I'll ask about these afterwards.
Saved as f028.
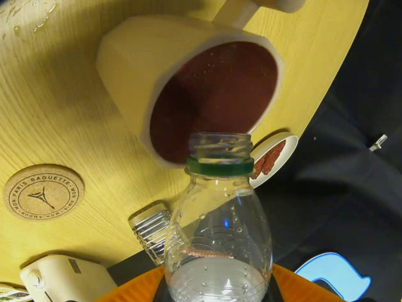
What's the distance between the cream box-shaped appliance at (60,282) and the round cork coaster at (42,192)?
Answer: roughly 16.5cm
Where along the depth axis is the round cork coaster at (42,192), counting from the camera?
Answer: Estimated at 16.8cm.
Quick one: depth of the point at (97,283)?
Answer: 25.6cm or so.
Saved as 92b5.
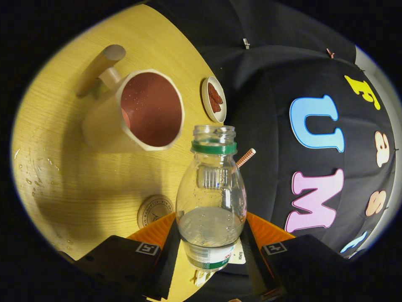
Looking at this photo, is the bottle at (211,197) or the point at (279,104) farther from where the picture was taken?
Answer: It's the point at (279,104).
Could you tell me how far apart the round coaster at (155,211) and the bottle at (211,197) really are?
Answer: Straight line: 15.9cm.
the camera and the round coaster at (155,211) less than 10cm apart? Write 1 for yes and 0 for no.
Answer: 0
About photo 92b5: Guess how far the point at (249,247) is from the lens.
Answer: Around 7.1cm.
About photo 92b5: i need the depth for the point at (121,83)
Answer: 7.3cm.
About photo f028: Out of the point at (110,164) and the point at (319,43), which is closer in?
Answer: The point at (110,164), by the look of it.
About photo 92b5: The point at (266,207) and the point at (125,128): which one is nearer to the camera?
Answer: That's the point at (125,128).
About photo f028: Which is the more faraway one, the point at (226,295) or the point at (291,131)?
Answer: I think the point at (291,131).
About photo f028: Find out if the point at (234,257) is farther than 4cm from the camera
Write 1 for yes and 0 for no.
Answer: 1
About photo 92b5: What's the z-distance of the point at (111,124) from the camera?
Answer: Roughly 8.3cm from the viewpoint.
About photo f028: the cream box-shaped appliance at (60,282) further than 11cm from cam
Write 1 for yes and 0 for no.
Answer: 1
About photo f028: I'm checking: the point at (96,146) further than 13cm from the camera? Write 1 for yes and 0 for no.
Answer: 1
